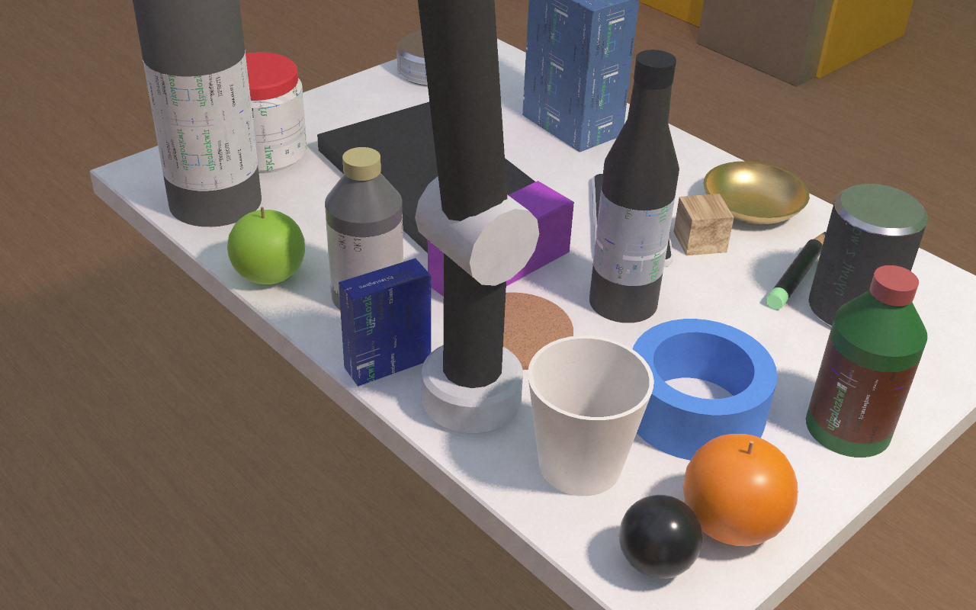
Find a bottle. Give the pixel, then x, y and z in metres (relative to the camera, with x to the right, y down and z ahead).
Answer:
[637,199], at (0.117, -0.083, 0.876)

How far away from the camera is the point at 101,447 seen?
1686mm

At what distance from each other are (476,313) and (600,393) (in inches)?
4.44

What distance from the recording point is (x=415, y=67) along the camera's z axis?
4.149 feet

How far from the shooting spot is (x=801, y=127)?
2526 millimetres

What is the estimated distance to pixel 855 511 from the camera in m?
0.795

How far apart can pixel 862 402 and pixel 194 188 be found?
606 millimetres

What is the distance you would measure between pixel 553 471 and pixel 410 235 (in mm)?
331

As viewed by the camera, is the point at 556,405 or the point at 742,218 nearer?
the point at 556,405

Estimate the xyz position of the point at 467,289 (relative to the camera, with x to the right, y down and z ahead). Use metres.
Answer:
(-0.015, -0.011, 0.776)

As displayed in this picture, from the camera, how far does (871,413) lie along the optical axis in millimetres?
808

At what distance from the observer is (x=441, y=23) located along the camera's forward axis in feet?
2.104

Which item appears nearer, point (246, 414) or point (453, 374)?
point (453, 374)

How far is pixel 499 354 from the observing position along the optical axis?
0.827m

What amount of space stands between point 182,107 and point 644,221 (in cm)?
41.2

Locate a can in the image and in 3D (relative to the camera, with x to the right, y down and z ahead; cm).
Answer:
(864, 243), at (30.1, -4.9, 89.3)

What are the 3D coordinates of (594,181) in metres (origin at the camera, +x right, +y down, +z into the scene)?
(0.106, -0.123, 1.115)

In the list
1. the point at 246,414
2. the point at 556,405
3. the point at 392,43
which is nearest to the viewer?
the point at 556,405

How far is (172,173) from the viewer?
3.345ft
